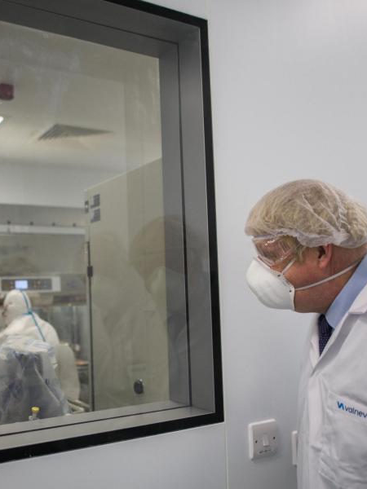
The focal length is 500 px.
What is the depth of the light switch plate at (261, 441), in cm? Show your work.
Opposite edges: (263, 420), (263, 457)
Real span ≈ 10.2 cm
Span in the image = 457 - 420 = 37 px
Depth = focal length * real span / span in the image = 500 * 10.2 / 37 = 137.8 cm
